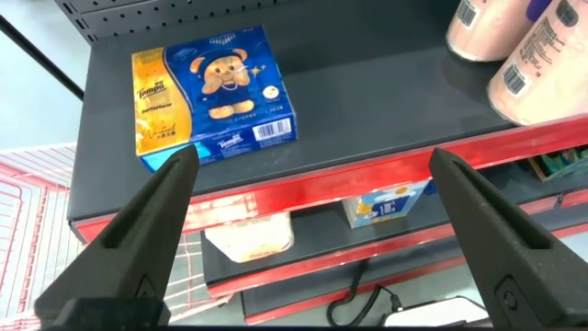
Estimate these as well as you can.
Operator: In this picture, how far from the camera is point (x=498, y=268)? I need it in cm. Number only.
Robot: 8.5
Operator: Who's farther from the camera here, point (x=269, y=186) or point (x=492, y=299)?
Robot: point (x=269, y=186)
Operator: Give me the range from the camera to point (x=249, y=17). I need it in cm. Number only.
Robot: 44.2
